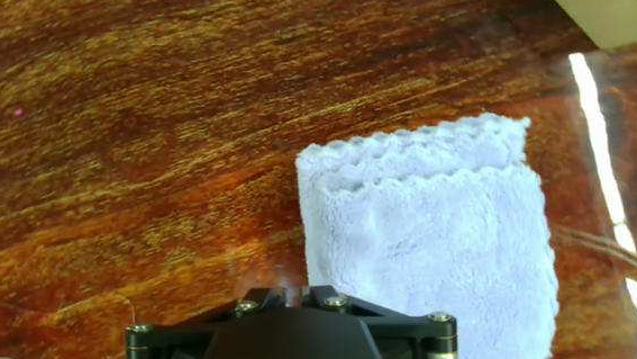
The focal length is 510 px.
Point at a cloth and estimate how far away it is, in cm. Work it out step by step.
Location: (422, 198)
Opposite edges: (306, 263), (548, 232)
Size in pixels = √((548 − 306)² + (263 − 232)²) = 244 px
Physical size ≈ 14.9 cm
Depth = focal length × physical size / size in pixels = 510 × 14.9 / 244 = 31.1 cm
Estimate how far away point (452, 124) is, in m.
0.32
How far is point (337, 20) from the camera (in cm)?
32.0
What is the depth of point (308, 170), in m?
0.30
